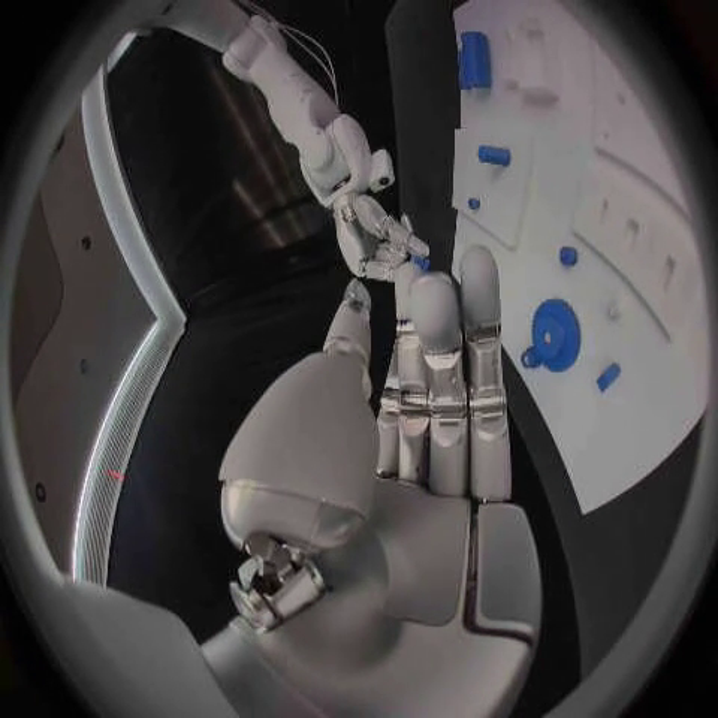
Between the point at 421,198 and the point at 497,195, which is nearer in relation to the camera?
the point at 497,195

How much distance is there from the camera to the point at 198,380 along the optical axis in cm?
100.1

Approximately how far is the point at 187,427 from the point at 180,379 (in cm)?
39.9

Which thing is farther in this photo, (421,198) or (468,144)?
(421,198)

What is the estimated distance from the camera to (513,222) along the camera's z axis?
17.6 cm

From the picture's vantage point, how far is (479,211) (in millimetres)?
232

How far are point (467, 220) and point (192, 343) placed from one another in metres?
1.751

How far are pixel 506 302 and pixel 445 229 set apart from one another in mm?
220

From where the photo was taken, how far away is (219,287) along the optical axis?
142.7 centimetres

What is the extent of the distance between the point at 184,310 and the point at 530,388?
2.208 meters

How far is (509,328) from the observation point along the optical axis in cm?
23.9

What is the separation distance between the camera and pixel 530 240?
168mm

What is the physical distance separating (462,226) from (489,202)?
3.84 inches

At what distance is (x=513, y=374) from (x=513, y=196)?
182 mm

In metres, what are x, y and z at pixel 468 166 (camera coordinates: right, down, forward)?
(0.148, -0.218, 0.219)

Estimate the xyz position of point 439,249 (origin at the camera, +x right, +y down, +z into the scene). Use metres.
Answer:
(0.178, -0.209, 0.441)

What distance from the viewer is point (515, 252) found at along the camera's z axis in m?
0.198

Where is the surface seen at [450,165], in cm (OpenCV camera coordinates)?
(15.4, -27.5, 28.2)

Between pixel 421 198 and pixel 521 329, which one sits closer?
pixel 521 329

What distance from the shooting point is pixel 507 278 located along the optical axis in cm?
22.4

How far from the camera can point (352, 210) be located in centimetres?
15.8
